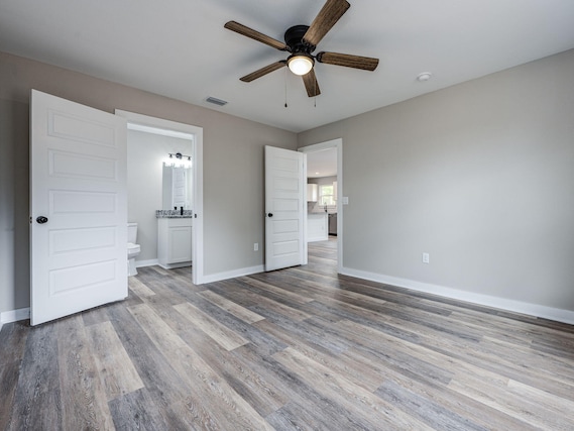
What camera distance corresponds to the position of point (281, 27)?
2.15 meters

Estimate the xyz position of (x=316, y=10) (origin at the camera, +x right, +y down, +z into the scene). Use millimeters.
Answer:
(215, -1478, 1943)

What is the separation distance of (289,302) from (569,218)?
280cm

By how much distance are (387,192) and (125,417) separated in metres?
3.45

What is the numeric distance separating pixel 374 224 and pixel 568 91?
235 cm

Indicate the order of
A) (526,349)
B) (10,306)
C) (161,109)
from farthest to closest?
(161,109), (10,306), (526,349)

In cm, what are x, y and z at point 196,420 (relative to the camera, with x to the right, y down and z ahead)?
(-45, 102, 136)

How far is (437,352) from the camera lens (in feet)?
6.30

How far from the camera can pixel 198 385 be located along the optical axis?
1638 millimetres

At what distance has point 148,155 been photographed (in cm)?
524

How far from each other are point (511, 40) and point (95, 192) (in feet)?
13.5

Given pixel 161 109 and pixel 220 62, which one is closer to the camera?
pixel 220 62

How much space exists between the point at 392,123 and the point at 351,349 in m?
2.94

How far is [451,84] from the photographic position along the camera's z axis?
9.89ft

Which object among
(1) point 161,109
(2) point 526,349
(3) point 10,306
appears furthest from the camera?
(1) point 161,109

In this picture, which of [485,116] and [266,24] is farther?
[485,116]

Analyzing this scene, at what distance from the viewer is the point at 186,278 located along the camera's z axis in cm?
418

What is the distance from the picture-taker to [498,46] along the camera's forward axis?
2.30 metres

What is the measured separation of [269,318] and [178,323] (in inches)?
32.9

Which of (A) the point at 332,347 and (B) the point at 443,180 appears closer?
(A) the point at 332,347

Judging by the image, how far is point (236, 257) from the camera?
425cm

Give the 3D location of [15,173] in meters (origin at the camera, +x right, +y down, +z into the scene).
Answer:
(-2.53, -0.40, 2.65)

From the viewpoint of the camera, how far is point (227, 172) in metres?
4.14
